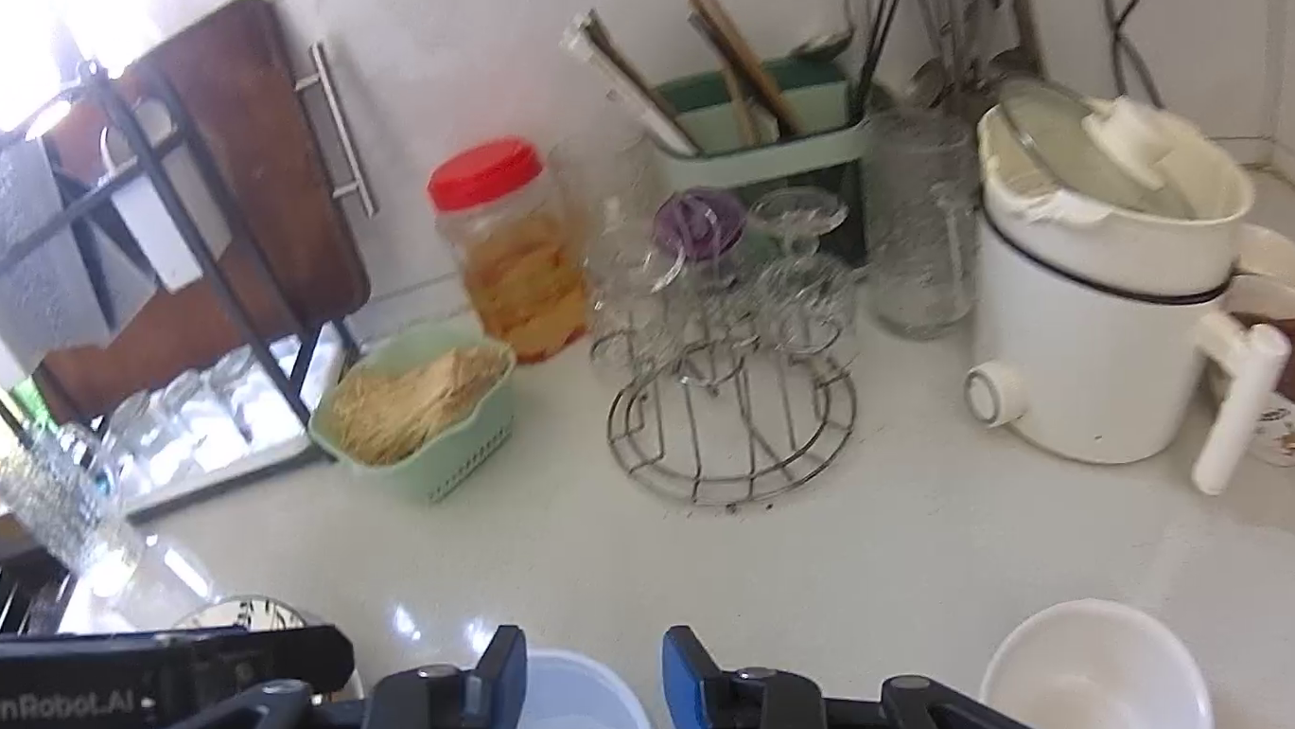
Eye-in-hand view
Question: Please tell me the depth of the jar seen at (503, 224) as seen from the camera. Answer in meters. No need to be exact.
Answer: The jar seen at (503, 224) appears at a camera distance of 0.50 m.

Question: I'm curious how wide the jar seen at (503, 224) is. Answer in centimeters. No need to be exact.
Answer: In reality, the jar seen at (503, 224) is 9 cm wide.

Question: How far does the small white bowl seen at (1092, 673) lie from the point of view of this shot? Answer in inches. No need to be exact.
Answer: The distance from the camera to the small white bowl seen at (1092, 673) is 10 in.

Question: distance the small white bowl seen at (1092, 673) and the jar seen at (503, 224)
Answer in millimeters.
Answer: The small white bowl seen at (1092, 673) and the jar seen at (503, 224) sit about 478 mm from each other.

